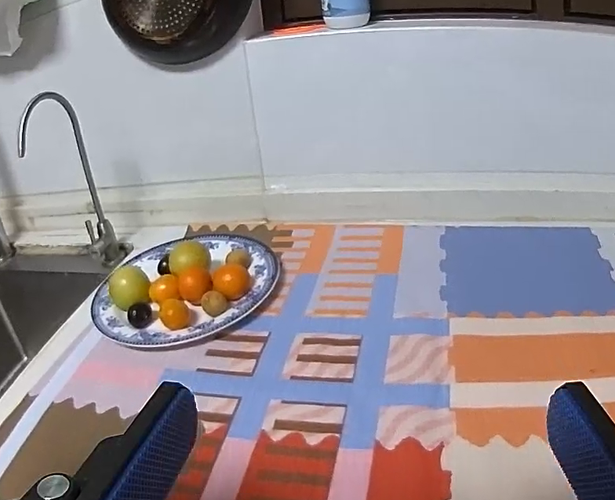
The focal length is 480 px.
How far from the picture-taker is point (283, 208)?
66.0cm

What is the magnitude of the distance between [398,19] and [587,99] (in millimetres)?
264

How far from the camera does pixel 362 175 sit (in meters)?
0.627

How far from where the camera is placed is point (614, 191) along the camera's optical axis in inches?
21.03

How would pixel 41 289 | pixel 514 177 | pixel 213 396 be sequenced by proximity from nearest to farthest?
pixel 213 396 < pixel 514 177 < pixel 41 289

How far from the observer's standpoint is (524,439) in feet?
0.977

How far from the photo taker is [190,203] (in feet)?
2.273

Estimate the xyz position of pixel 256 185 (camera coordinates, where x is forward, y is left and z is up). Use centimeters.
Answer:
(66.8, 7.1, 8.9)

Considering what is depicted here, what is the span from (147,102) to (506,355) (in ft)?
1.848

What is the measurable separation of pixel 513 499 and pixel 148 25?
62.3 cm

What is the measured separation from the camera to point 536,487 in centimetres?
26.1

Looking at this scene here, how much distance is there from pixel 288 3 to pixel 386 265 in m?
0.377

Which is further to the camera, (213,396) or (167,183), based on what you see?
(167,183)

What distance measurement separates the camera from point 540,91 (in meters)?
0.515

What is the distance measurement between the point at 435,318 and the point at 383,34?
334 millimetres

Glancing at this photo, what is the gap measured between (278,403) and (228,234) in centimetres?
29.8

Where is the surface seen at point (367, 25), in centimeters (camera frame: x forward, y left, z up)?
(55.6, -6.9, 28.0)

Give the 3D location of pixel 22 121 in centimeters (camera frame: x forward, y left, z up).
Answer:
(47.2, 33.2, 14.4)

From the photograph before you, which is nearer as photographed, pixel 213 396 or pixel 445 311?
pixel 213 396

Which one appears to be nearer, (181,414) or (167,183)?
(181,414)

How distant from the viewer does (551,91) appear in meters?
0.510

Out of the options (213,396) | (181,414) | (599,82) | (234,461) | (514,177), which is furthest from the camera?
(514,177)

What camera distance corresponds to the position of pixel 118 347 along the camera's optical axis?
1.512 ft
